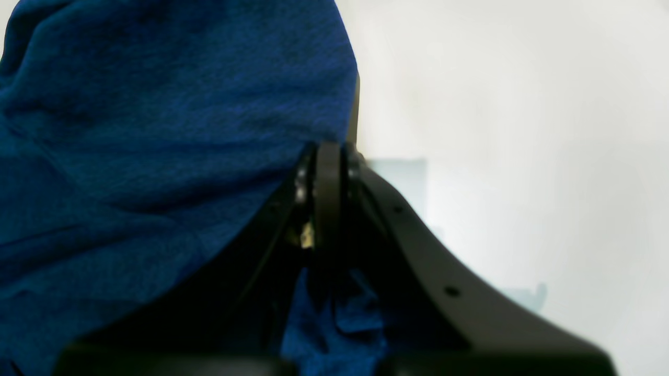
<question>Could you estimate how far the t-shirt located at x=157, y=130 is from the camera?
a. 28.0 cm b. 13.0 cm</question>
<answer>b</answer>
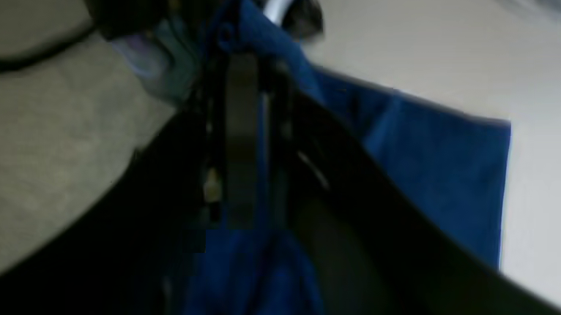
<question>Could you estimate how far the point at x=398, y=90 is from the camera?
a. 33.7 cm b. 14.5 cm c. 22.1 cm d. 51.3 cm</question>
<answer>a</answer>
